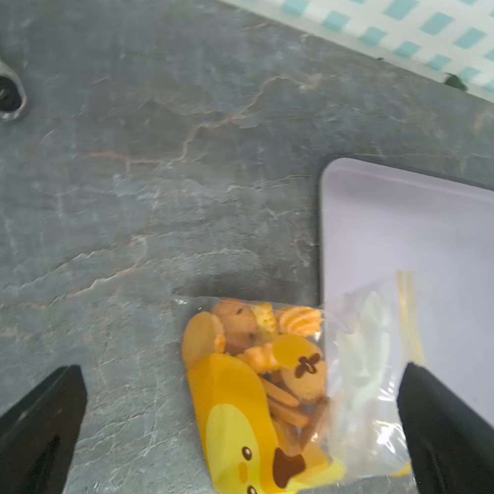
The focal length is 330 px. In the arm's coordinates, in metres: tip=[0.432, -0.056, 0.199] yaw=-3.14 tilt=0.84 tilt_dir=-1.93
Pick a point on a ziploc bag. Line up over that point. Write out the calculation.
Ziploc bag: pixel (291, 377)
Where the gripper would land: (151, 339)
Gap right in the picture ≈ 0.087 m
Gap up in the picture ≈ -0.021 m
Picture right, in the arm's axes = (cos(yaw), sin(yaw)) = (cos(-3.14), sin(-3.14)) = (-1.000, -0.002)
Picture up, in the arm's axes = (-sin(yaw), cos(yaw)) = (0.002, -1.000)
Move = gap right * picture right + gap up * picture up = 0.087 * (-1.000, -0.002) + (-0.021) * (0.002, -1.000) = (-0.087, 0.021) m
New position = tip + move = (0.432, -0.056) + (-0.087, 0.021) = (0.345, -0.035) m
Distance to move = sqrt((-0.087)^2 + 0.021^2) = 0.089 m
Lined up before the move (within 0.02 m)? 0.089 >= 0.02, so no
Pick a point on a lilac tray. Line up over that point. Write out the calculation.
Lilac tray: pixel (476, 241)
Where the gripper would land: (151, 339)
Gap right in the picture ≈ 0.382 m
Gap up in the picture ≈ 0.095 m
Picture right, in the arm's axes = (cos(yaw), sin(yaw)) = (cos(-3.14), sin(-3.14)) = (-1.000, -0.002)
Picture up, in the arm's axes = (-sin(yaw), cos(yaw)) = (0.002, -1.000)
Move = gap right * picture right + gap up * picture up = 0.382 * (-1.000, -0.002) + 0.095 * (0.002, -1.000) = (-0.382, -0.096) m
New position = tip + move = (0.432, -0.056) + (-0.382, -0.096) = (0.050, -0.152) m
Distance to move = sqrt((-0.382)^2 + (-0.096)^2) = 0.394 m
Lined up before the move (within 0.02 m)? 0.394 >= 0.02, so no
